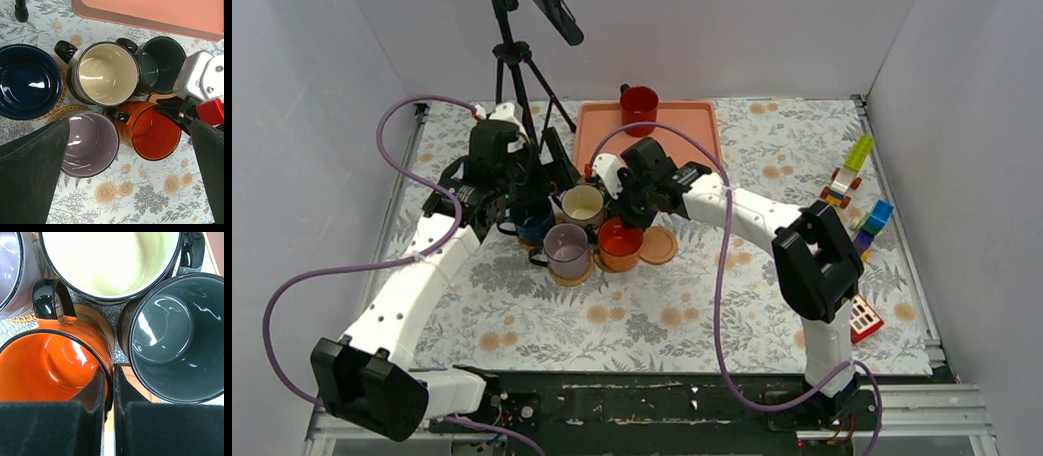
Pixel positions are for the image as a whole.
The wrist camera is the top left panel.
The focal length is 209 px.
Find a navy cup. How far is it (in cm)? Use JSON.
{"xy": [20, 80], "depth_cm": 31.0}
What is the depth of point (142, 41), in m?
0.411
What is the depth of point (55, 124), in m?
0.126
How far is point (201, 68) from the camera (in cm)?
17.4
